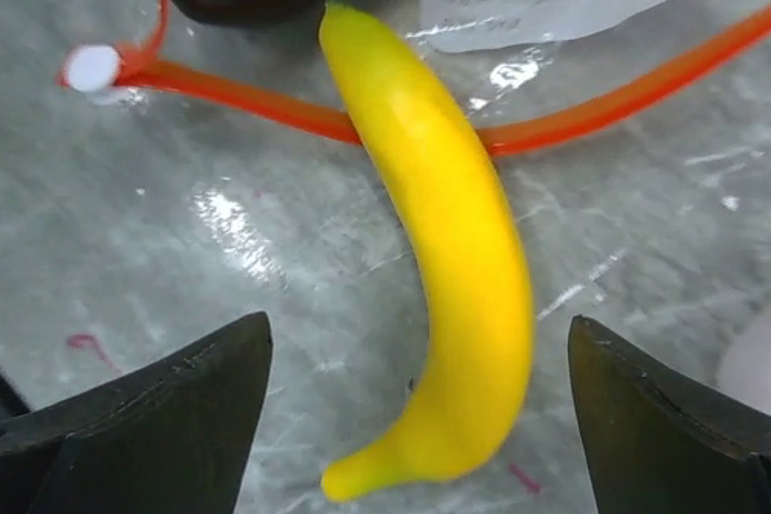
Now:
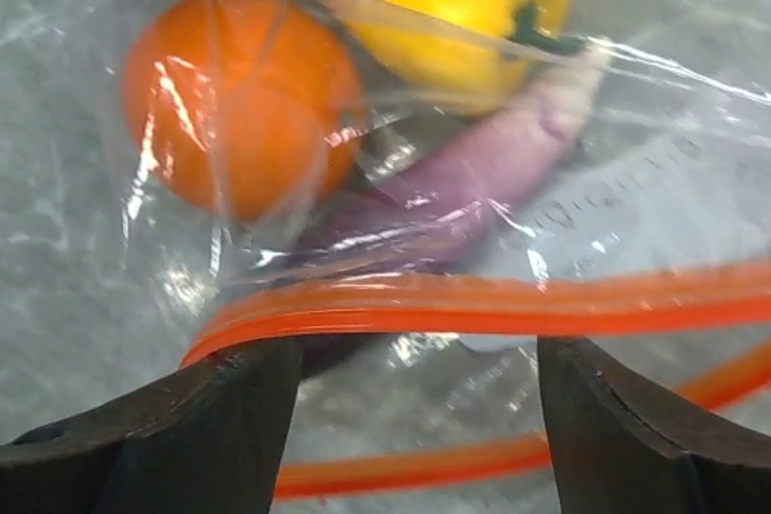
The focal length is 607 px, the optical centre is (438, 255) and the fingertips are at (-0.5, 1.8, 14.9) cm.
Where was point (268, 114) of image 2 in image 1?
out of view
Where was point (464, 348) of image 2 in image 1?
[433, 49]
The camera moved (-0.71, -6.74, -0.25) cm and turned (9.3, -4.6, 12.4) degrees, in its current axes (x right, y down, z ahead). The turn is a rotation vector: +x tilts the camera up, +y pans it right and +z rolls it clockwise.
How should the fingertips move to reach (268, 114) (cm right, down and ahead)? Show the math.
Match in image 1: out of view, so can't triangulate
Depth ≈ 18.0 cm
Right of the camera = (x - centre x) * depth / focal length = (268 - 438) * 18.0 / 607 = -5.0 cm
Down from the camera = (y - centre y) * depth / focal length = (114 - 255) * 18.0 / 607 = -4.2 cm
From the fingertips = (right, down, depth) - fingertips = (-5.0, -4.2, 18.0) - (-0.5, 1.8, 14.9) = (-4.5, -6.0, 3.1) cm
Between the fingers? no
